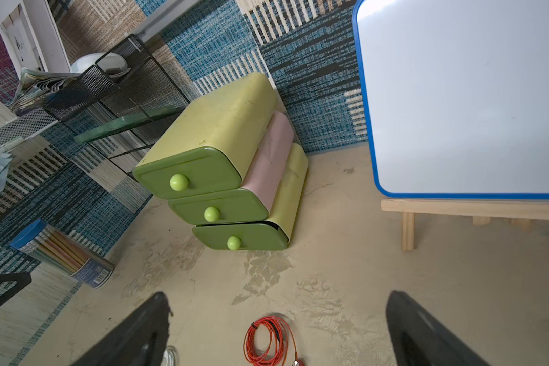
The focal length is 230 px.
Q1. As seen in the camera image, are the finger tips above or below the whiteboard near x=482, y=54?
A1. The finger tips appear below the whiteboard near x=482, y=54 in the camera image.

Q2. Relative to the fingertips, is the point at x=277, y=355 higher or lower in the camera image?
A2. In the camera image, the point at x=277, y=355 appears lower than the fingertips.

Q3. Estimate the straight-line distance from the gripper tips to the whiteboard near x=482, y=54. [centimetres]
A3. I estimate 25.2 cm.

